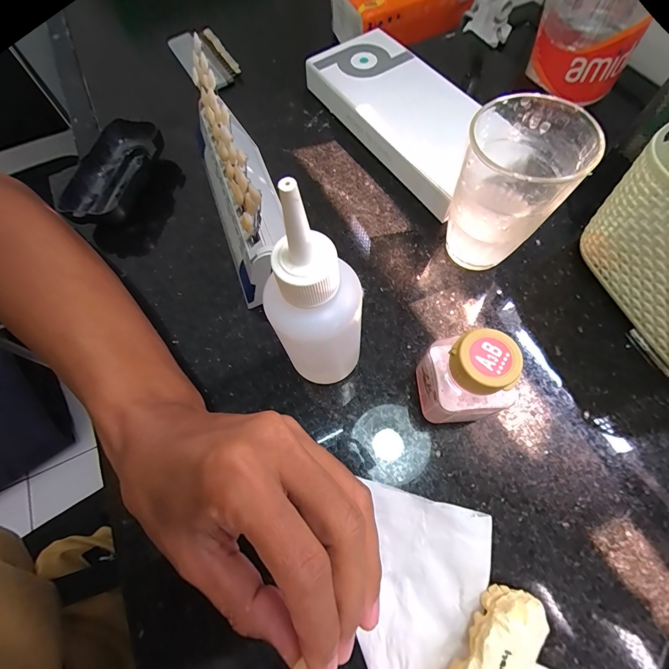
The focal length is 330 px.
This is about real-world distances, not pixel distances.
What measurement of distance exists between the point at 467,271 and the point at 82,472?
1.218m

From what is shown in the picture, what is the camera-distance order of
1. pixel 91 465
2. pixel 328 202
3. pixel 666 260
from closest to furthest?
1. pixel 666 260
2. pixel 328 202
3. pixel 91 465

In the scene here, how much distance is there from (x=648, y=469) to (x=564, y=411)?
53mm

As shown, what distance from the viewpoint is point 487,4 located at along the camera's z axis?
1.186ft

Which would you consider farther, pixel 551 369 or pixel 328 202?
pixel 328 202

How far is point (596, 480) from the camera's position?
0.641ft

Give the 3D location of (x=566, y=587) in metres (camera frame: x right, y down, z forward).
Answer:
(0.124, 0.135, 0.176)

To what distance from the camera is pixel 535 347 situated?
9.03 inches

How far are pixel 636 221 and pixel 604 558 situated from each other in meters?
0.195

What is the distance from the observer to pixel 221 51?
494 millimetres

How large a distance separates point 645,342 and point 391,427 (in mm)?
182

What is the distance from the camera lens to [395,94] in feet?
1.056

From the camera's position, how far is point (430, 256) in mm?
262

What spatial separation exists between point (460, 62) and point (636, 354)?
0.397 metres

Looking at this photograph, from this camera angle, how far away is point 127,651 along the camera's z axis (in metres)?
0.310

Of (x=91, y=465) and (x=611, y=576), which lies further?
(x=91, y=465)

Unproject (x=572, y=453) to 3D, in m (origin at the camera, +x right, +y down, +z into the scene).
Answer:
(0.145, 0.073, 0.202)

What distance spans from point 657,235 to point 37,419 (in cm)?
129.6

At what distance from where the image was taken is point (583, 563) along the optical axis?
0.592 ft

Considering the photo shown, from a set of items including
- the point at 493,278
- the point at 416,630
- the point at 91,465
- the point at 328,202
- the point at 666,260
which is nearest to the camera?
the point at 416,630

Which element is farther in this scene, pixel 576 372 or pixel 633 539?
pixel 576 372

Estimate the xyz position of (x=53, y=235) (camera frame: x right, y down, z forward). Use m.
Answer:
(-0.186, -0.065, 0.219)

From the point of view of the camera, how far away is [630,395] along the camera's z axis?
0.700ft
